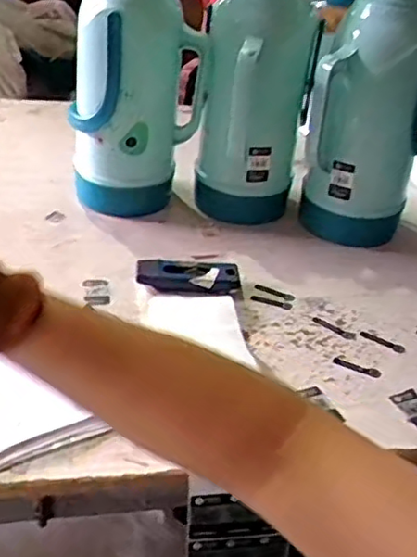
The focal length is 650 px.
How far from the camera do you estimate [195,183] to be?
1.059 m

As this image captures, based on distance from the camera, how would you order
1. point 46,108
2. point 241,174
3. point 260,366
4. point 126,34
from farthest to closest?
1. point 46,108
2. point 241,174
3. point 126,34
4. point 260,366

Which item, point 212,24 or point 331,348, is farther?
point 212,24

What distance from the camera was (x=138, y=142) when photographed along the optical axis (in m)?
0.948

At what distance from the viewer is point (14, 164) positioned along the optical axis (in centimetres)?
111.1

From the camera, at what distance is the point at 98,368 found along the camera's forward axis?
335 millimetres

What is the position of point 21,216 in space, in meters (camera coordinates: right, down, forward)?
(-0.286, -0.095, 0.975)

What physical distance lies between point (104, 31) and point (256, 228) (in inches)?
14.51

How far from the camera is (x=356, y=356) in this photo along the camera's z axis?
0.767m

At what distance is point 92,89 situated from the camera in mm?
932

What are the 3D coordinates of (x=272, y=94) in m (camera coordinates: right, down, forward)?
(0.106, -0.304, 1.056)

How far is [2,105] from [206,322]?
854 mm

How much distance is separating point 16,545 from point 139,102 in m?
0.601

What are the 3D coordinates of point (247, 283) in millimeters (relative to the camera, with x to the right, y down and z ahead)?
(53, 6, 873)

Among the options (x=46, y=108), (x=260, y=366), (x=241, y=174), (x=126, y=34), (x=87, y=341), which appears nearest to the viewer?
(x=87, y=341)

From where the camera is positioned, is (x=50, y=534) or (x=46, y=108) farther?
(x=46, y=108)

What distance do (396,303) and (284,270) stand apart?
0.523ft

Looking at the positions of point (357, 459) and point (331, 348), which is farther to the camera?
point (331, 348)

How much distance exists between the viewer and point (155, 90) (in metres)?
0.942

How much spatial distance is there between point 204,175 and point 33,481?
0.590 m

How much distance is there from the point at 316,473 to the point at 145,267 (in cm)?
55.5

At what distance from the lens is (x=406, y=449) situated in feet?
2.156

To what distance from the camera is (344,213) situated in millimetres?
971
